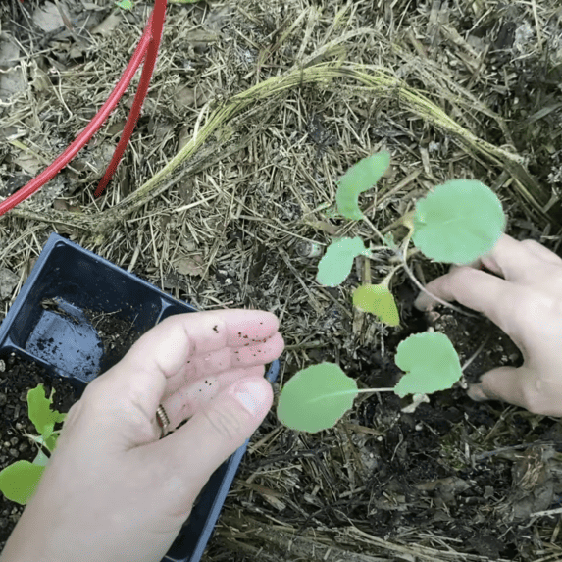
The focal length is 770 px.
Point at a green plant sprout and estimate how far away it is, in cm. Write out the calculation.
Position in the image: (433, 236)
Opposite edges: (312, 432), (453, 180)
Size in the image = √((453 − 312)² + (432 − 180)²) = 289 px
Actual size ≈ 15.5 cm
Depth = focal length × actual size / size in the image = 770 × 15.5 / 289 = 41.3 cm
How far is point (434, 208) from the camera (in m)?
0.419
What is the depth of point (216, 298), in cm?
48.2
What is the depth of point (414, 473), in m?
0.465
